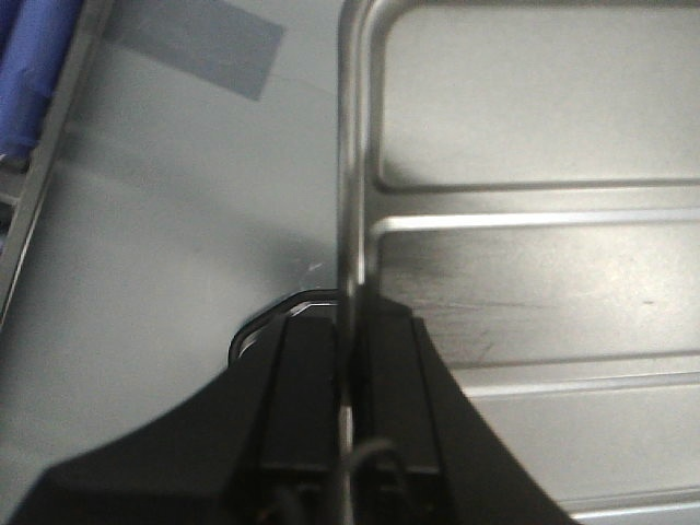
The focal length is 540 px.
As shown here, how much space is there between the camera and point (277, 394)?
0.086m

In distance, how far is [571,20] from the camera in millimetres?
127

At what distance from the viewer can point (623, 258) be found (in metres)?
0.150

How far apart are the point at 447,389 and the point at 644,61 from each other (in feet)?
0.325

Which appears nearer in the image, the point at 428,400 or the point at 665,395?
the point at 428,400

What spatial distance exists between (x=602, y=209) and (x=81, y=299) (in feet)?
3.082

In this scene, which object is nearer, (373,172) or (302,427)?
(302,427)

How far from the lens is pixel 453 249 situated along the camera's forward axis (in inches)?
5.65

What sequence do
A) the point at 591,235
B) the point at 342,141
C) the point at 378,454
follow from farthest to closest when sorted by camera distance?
the point at 591,235, the point at 342,141, the point at 378,454

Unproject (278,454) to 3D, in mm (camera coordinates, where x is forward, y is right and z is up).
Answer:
(74, -8, -29)

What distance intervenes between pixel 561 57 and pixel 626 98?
0.065 ft

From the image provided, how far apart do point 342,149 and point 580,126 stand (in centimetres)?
6.2

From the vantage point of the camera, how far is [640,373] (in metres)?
0.160

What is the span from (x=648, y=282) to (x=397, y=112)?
8.7 cm

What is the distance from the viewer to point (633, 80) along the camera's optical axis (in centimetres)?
13.3

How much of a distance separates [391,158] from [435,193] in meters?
0.016

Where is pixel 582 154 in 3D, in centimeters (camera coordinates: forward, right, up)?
(13.7, 6.2, 2.1)

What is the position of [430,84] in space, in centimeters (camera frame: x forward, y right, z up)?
(12.7, 2.2, 3.6)

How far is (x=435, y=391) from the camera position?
0.086m

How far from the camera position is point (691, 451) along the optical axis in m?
0.166

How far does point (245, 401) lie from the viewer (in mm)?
79

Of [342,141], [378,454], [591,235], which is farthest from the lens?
[591,235]

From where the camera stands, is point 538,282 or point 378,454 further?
point 538,282
